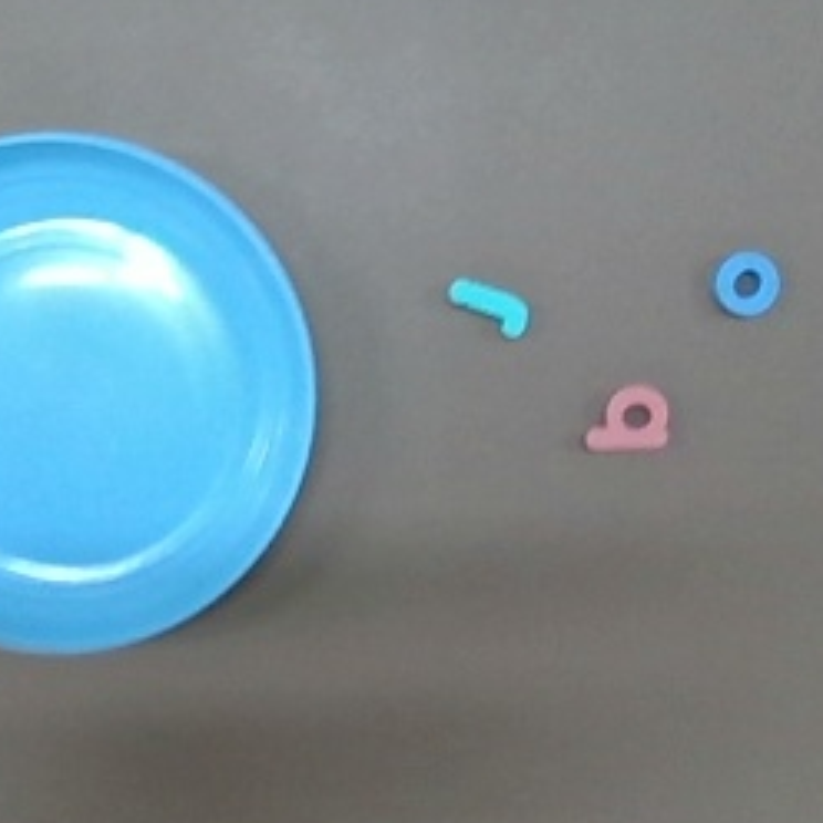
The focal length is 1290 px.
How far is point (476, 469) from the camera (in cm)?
51.7
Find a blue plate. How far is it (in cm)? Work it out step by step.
Pixel: (58, 350)
Opposite edges: (54, 134), (54, 652)
Size in pixels = 652 - 134 = 518 px
Actual size ≈ 19.9 cm
Distance from the camera = focal length · actual size / size in pixels = 1290 · 19.9 / 518 = 49.6 cm
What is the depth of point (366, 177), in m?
0.503
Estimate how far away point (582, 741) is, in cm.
52.8
